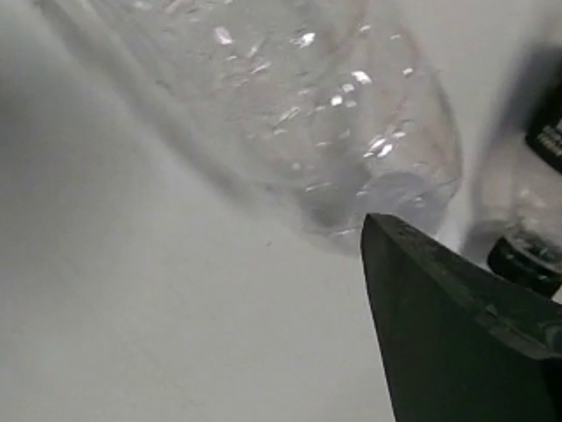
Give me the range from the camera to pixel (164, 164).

The depth is 221 mm.

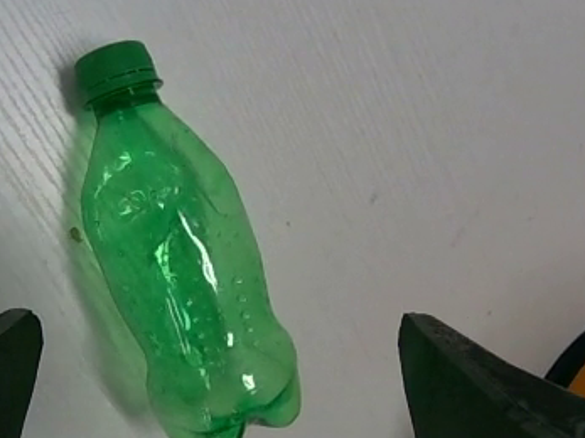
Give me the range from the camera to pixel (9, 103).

The depth is 248 mm.

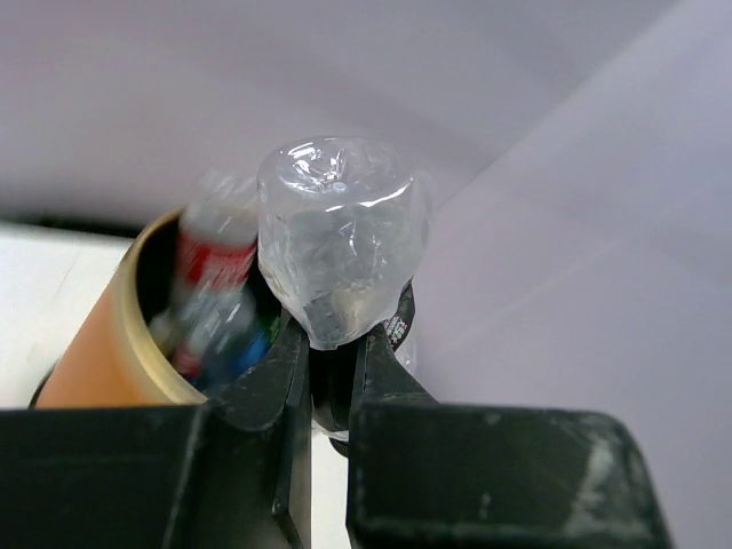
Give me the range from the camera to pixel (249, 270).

The depth is 394 mm.

